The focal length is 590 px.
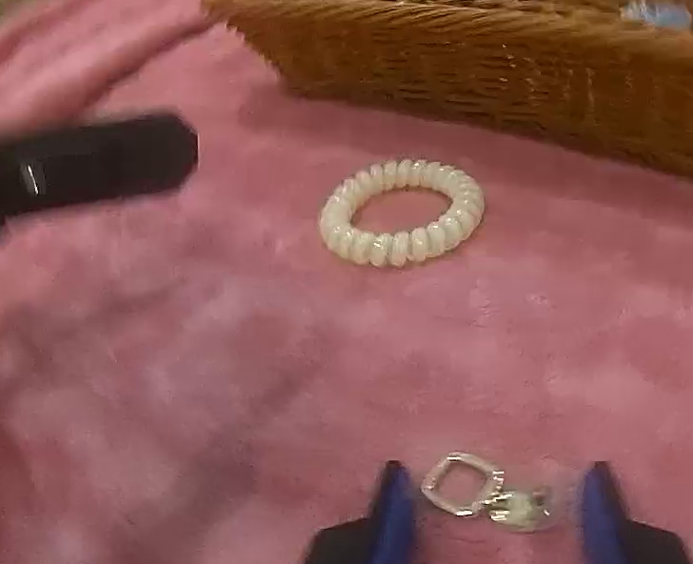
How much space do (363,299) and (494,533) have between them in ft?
0.255

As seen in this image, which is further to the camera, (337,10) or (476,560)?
(337,10)

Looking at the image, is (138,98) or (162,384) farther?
(138,98)

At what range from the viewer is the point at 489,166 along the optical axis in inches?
8.09

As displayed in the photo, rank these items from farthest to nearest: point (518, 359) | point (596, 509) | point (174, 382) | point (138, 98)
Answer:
1. point (138, 98)
2. point (174, 382)
3. point (518, 359)
4. point (596, 509)

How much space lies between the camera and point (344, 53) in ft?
0.775

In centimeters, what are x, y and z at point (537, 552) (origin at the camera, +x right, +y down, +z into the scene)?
(3.7, 5.4, 10.5)

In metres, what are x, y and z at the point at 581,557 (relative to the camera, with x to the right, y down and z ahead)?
(0.045, 0.055, 0.101)

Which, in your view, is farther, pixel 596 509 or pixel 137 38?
pixel 137 38

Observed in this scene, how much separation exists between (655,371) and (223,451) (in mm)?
110

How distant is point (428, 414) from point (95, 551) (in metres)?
0.092

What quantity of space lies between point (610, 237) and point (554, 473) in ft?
0.275

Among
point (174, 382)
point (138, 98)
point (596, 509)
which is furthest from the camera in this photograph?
point (138, 98)

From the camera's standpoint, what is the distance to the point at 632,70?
16.1cm

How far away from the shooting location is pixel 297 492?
0.128 metres

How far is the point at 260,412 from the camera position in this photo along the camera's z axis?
14.7 centimetres

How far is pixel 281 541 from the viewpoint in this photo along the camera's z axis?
12.0 centimetres

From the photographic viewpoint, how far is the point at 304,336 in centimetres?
16.2

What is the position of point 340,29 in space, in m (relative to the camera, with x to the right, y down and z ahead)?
(-0.007, -0.098, 0.215)

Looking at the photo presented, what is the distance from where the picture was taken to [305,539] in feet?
0.390

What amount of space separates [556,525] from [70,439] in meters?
0.133

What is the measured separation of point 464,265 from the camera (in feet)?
0.556

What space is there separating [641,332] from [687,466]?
0.041 metres
